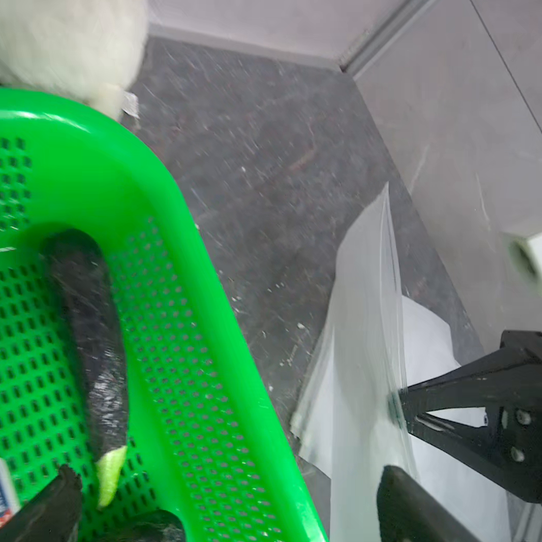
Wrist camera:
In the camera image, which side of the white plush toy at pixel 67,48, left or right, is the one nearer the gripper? right
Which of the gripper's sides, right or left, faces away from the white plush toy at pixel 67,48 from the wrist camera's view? right
